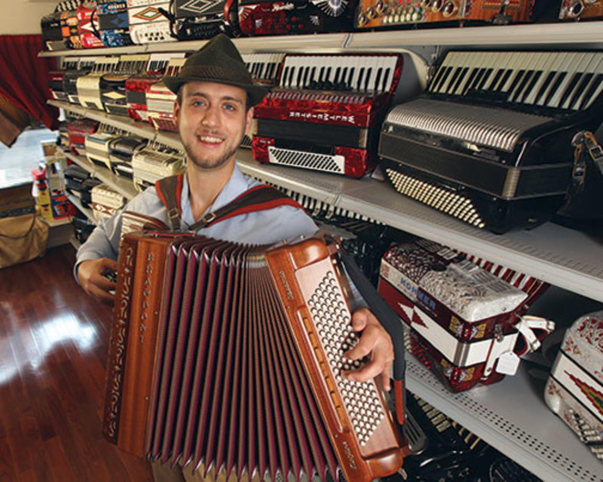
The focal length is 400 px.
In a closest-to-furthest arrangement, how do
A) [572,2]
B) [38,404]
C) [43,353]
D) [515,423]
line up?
[572,2]
[515,423]
[38,404]
[43,353]

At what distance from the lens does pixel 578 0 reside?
933mm

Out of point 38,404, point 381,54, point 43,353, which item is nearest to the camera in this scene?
point 381,54

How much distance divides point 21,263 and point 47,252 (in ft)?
1.11

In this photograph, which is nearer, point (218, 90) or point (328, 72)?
point (218, 90)

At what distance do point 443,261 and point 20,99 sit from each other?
550cm

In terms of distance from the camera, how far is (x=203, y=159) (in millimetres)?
1406

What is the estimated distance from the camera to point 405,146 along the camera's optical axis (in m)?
1.29

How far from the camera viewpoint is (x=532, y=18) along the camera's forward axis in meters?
1.20

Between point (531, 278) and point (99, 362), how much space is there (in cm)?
298

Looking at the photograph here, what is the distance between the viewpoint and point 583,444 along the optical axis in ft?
3.62

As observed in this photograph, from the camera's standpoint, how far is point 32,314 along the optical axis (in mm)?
3660

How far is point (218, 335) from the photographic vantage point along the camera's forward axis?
1126 millimetres

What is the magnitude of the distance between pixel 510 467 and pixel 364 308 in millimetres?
927

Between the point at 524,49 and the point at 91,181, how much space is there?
13.3 ft

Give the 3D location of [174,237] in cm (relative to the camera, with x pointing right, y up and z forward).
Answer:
(-37, 1, 116)

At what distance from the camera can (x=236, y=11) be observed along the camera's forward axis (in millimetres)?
1874

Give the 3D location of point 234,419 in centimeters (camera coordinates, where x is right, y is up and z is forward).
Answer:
(-19, -51, 113)

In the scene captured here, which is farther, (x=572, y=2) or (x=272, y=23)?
(x=272, y=23)

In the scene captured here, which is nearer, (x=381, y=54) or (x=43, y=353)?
(x=381, y=54)

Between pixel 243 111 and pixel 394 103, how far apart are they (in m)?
0.63

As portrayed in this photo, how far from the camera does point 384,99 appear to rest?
1499mm

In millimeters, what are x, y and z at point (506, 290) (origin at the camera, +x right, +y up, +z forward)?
(611, -149, 1191)
